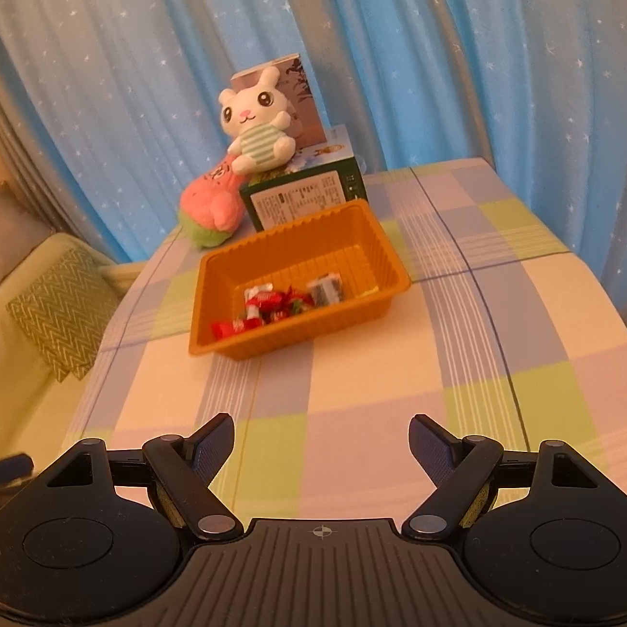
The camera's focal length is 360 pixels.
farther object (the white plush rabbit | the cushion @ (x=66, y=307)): The cushion
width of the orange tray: 27.4 centimetres
